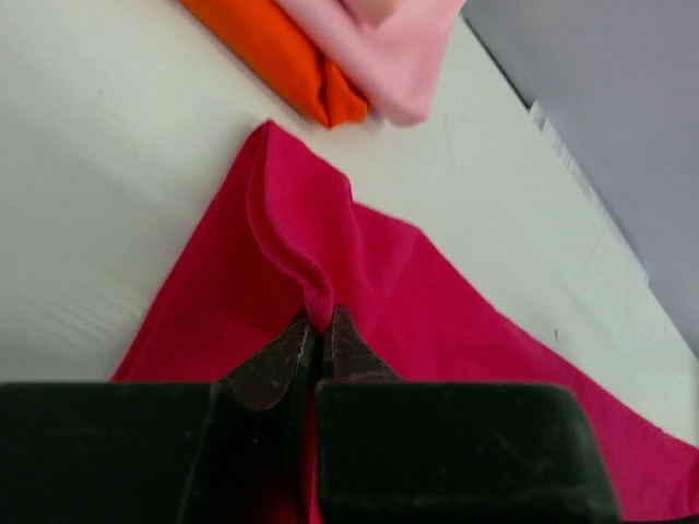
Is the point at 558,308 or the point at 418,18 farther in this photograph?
the point at 558,308

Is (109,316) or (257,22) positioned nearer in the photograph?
(109,316)

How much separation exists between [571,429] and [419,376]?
218mm

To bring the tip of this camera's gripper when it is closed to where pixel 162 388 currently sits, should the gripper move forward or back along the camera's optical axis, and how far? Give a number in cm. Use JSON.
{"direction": "back", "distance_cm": 11.5}

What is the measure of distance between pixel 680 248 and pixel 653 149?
16.8 cm

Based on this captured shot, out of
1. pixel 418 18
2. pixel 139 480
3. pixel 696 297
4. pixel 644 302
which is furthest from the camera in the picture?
pixel 696 297

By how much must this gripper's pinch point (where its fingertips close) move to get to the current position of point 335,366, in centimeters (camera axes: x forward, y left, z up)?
(-6.0, -0.4, -0.4)

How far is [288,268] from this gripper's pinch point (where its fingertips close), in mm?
33

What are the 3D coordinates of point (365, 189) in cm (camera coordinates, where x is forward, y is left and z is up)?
(24.6, -1.4, 4.4)

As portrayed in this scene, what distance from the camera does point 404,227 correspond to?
24.6 centimetres

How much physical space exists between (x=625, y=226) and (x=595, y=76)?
0.710ft

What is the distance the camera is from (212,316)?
172 millimetres

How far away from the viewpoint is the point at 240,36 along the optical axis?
0.189 meters

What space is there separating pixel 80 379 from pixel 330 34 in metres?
0.178

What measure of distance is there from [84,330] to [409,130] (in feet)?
0.709

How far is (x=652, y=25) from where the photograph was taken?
335 mm

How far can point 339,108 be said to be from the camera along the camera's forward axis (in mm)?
212

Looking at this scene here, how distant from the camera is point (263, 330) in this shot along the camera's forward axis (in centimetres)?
17.7

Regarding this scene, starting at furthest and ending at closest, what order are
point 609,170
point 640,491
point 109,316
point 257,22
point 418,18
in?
point 609,170, point 640,491, point 418,18, point 257,22, point 109,316

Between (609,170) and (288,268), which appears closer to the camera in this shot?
(288,268)

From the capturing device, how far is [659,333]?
533mm

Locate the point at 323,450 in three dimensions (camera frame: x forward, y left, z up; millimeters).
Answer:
(32, 1, -14)

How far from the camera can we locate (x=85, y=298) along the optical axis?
151 mm

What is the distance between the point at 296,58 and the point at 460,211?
15.7 centimetres

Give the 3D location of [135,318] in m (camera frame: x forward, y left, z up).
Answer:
(0.161, 0.077, -0.020)

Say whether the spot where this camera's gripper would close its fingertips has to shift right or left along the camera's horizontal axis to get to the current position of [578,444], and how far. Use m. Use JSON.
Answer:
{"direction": "right", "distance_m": 0.023}

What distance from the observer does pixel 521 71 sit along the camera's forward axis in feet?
1.340
